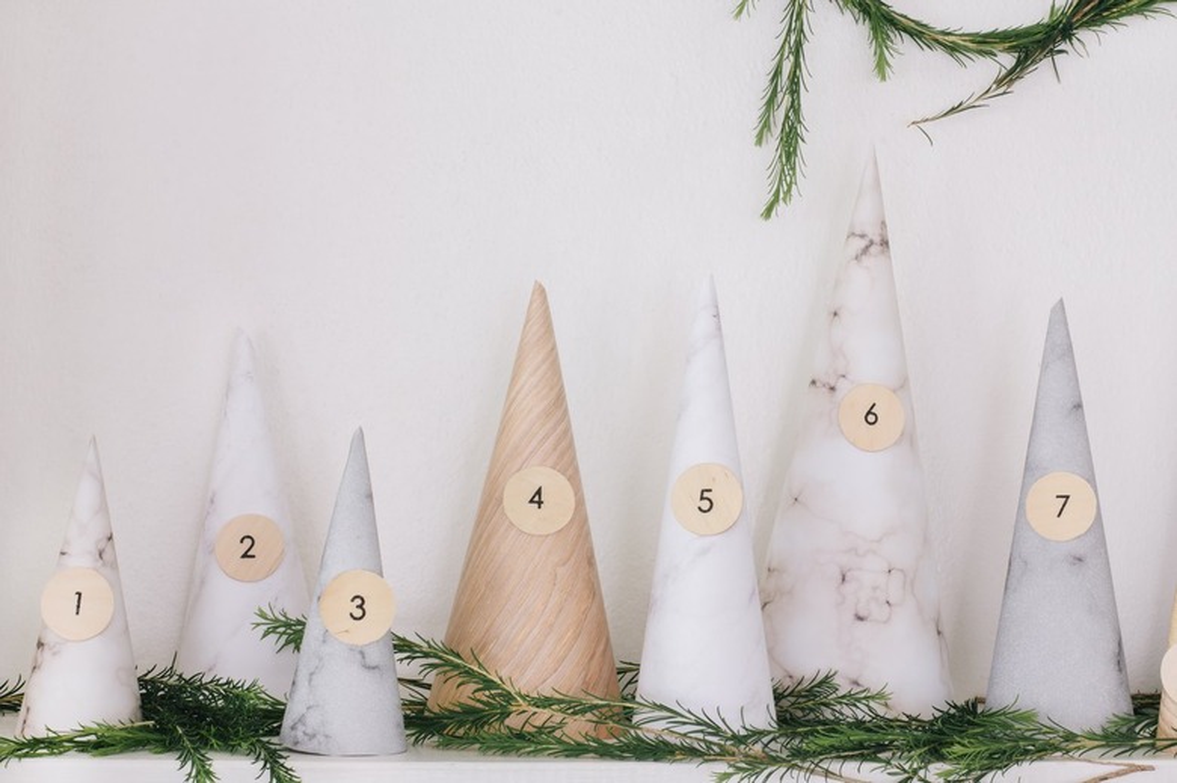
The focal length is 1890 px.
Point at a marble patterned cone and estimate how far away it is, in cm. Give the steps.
Position in the image: (857, 501)
Edges: (857, 682), (871, 166)
Apparent span = sqrt((871 - 857)**2 + (682 - 166)**2) = 516 px
Actual span ~ 28.7 cm
Depth = focal length * actual span / apparent span = 1890 * 28.7 / 516 = 105.1 cm
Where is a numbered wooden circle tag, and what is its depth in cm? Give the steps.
Position in the image: (358, 607)
Edges: (319, 608), (396, 607)
Apparent span = sqrt((396 - 319)**2 + (608 - 607)**2) = 77 px
Actual span ~ 3.9 cm
Depth = focal length * actual span / apparent span = 1890 * 3.9 / 77 = 95.7 cm
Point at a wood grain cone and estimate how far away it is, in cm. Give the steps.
Position in the image: (533, 572)
Edges: (524, 717), (537, 282)
Apparent span = sqrt((537 - 524)**2 + (717 - 282)**2) = 435 px
Actual span ~ 23.5 cm
Depth = focal length * actual span / apparent span = 1890 * 23.5 / 435 = 102.1 cm
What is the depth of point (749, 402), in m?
1.130
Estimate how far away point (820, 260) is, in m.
1.133
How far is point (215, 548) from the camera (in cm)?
105.4
